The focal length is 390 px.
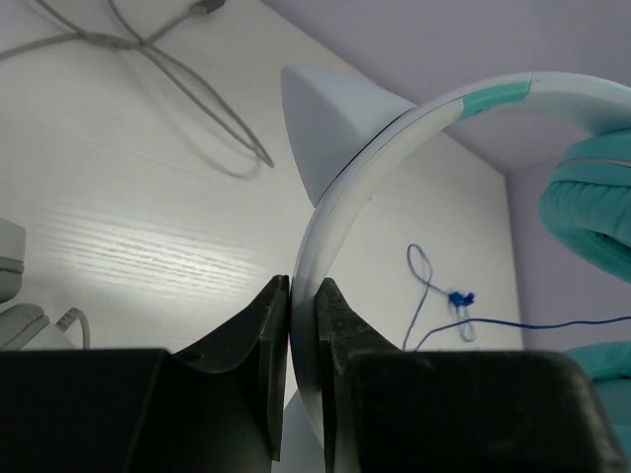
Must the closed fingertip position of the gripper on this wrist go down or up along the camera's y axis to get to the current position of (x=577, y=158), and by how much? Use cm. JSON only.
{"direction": "up", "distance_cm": 4.6}

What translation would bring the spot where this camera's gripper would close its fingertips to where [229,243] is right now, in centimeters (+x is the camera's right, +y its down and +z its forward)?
(-7.7, -1.4, 21.0)

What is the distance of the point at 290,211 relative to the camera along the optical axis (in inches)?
16.41

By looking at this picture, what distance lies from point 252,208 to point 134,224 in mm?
115

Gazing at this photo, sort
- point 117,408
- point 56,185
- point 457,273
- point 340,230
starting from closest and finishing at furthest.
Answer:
point 117,408 → point 340,230 → point 56,185 → point 457,273

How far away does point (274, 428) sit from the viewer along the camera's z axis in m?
0.099

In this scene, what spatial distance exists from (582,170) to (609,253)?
0.040 metres

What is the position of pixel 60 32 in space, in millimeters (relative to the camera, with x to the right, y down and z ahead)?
(-198, -161, 293)

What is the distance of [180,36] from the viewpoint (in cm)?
36.5

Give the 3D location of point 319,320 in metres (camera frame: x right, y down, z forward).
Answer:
(0.000, 0.020, 0.100)

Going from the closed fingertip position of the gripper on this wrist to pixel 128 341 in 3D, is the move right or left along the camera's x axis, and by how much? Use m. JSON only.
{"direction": "left", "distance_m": 0.136}

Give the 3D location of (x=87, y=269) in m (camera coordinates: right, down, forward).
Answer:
(-0.167, 0.020, 0.276)

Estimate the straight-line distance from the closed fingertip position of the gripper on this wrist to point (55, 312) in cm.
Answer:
20.6

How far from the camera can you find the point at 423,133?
0.122m

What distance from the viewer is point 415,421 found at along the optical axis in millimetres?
30

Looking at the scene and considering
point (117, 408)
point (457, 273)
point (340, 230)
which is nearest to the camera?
point (117, 408)

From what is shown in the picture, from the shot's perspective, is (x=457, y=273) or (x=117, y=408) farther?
(x=457, y=273)

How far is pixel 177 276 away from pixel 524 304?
720 millimetres

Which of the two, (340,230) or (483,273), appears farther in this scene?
(483,273)

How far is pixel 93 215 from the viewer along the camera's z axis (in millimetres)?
286

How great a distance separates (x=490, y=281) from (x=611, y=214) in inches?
24.80

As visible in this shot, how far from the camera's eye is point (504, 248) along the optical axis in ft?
2.565

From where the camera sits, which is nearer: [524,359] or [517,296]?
[524,359]

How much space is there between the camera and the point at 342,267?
1.489 feet

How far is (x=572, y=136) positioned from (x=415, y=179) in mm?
363

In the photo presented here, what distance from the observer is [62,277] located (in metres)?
0.265

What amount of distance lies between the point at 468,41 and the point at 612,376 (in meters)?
0.475
